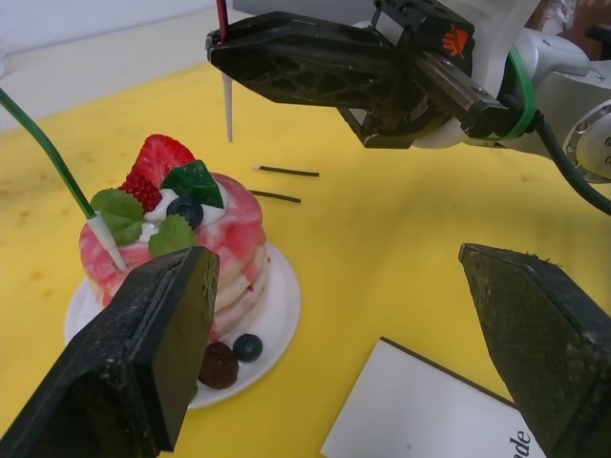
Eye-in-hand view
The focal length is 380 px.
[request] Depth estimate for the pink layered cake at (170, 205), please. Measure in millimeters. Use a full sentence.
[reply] From where the picture was taken, the pink layered cake at (170, 205) is about 175 mm away.
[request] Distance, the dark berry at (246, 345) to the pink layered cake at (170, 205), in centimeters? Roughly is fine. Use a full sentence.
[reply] The dark berry at (246, 345) and the pink layered cake at (170, 205) sit about 7 cm from each other.
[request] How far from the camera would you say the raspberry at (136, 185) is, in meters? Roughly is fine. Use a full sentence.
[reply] From the lens, the raspberry at (136, 185) is about 0.17 m away.
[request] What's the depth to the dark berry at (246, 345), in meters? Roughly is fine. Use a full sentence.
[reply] Looking through the camera, the dark berry at (246, 345) is about 0.18 m away.
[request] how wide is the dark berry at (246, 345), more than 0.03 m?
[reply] No
